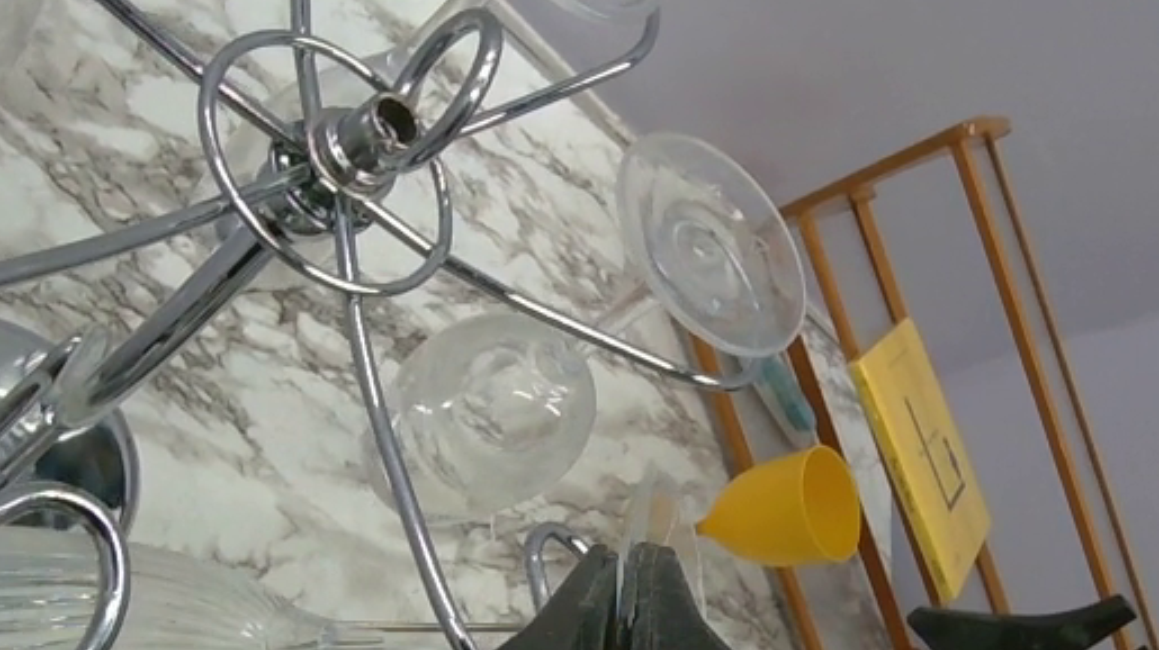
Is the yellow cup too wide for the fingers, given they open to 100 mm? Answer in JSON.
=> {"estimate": false}
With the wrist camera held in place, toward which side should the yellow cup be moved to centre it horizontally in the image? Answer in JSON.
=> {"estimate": "left"}
